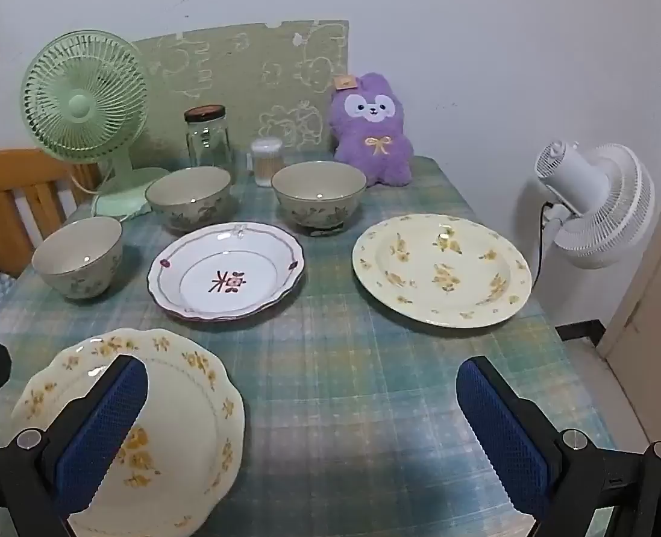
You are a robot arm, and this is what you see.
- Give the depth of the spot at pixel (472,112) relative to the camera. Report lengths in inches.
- 27.5 in
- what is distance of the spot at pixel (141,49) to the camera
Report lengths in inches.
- 22.0 in
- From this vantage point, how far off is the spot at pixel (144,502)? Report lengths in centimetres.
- 20.5 cm
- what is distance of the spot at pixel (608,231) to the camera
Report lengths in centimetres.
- 56.8 cm
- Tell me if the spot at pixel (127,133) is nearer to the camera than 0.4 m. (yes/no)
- no
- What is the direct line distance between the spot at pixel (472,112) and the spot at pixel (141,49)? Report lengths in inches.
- 27.0 in
